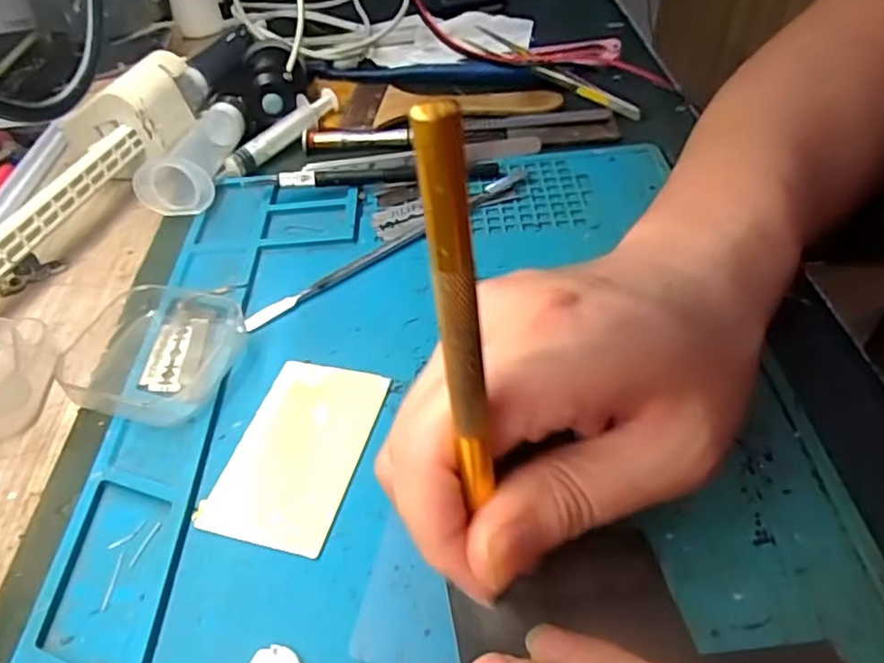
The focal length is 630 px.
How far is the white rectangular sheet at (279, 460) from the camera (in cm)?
22.8
